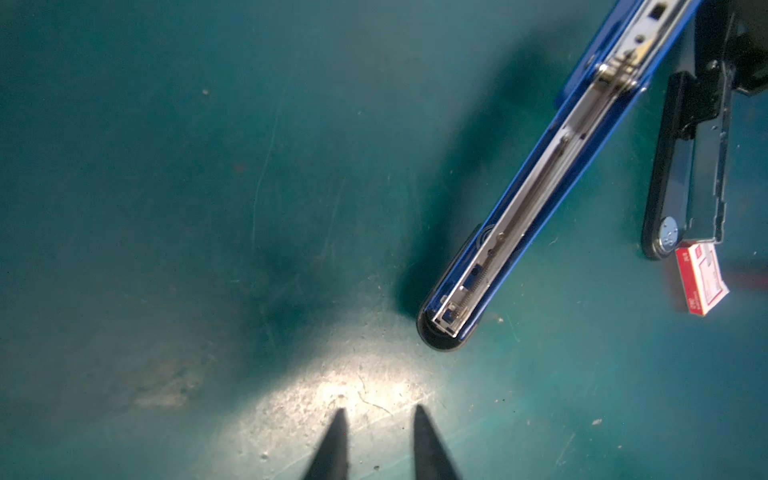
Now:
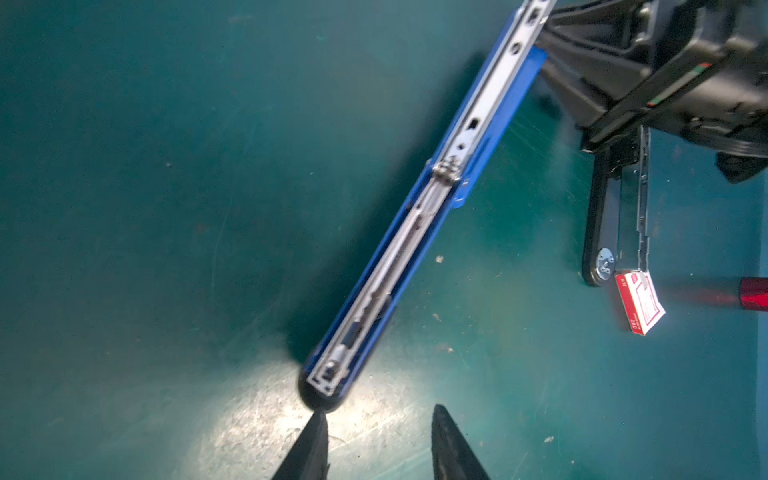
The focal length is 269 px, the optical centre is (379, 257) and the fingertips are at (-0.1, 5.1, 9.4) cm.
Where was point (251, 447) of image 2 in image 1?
[293, 412]
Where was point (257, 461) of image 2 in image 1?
[299, 427]
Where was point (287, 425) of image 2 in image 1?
[330, 391]
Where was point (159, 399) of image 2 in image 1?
[198, 355]
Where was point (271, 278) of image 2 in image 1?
[315, 229]
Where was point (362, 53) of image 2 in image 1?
out of view
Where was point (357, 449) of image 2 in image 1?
[401, 420]
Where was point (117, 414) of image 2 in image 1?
[153, 369]
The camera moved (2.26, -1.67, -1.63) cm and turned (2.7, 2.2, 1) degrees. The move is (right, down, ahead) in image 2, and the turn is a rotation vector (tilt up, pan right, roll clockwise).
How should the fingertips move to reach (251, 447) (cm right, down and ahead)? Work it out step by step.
Same point in image 1: (293, 412)
Lens distortion: small
Corrected for the turn = (293, 412) rotated by (-2.7, -2.2, -1) degrees = (282, 433)
Shift in x = 282 - 251 = 31 px
Pixels from centre = 282 - 379 = -97 px
Depth = (focal length * move right - pixels from centre * move ahead) / shift = (269 * 2.26 - (-97) * (-1.63)) / 31 = (607.94 - 158.11) / 31 = 449.83 / 31 = 14.5 cm
Right of the camera ≈ -7.0 cm
Down from the camera ≈ 9.5 cm
From the fingertips = (right, down, depth) - fingertips = (-7.0, 9.5, 14.5) - (-0.1, 5.1, 9.4) = (-6.9, 4.4, 5.1) cm
If I closed now, would that point be between the fingertips? no
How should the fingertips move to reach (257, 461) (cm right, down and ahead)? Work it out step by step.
Same point in image 1: (299, 427)
Lens distortion: small
Corrected for the turn = (299, 427) rotated by (-2.7, -2.2, -1) degrees = (288, 449)
Shift in x = 288 - 257 = 31 px
Pixels from centre = 288 - 379 = -91 px
Depth = (focal length * move right - pixels from centre * move ahead) / shift = (269 * 2.26 - (-91) * (-1.63)) / 31 = (607.94 - 148.33) / 31 = 459.61 / 31 = 14.8 cm
Right of the camera ≈ -6.8 cm
Down from the camera ≈ 10.4 cm
From the fingertips = (right, down, depth) - fingertips = (-6.8, 10.4, 14.8) - (-0.1, 5.1, 9.4) = (-6.7, 5.3, 5.4) cm
If I closed now, would that point be between the fingertips? no
